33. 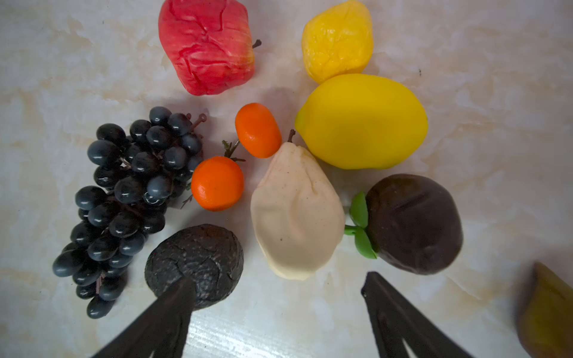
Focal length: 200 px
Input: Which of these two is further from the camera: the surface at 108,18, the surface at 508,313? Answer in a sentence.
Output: The surface at 108,18 sits farther back.
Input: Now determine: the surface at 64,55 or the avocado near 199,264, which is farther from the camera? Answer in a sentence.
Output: The surface at 64,55, it's more distant.
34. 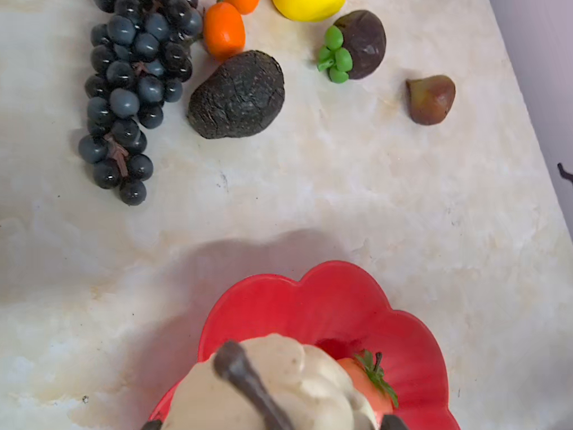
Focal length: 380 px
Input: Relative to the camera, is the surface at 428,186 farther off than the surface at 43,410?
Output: yes
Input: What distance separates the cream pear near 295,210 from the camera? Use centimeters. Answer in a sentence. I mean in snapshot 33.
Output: The cream pear near 295,210 sits about 12.0 centimeters away.
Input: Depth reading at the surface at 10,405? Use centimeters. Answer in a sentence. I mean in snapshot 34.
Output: The camera is 20.0 centimeters from the surface at 10,405.
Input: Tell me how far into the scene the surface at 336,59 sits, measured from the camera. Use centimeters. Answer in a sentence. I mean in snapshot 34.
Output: Its depth is about 38.0 centimeters.
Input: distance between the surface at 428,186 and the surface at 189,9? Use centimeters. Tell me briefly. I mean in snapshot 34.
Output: Approximately 31.5 centimeters.
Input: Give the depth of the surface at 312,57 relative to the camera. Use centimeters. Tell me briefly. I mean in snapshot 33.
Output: 15.5 centimeters from the camera.
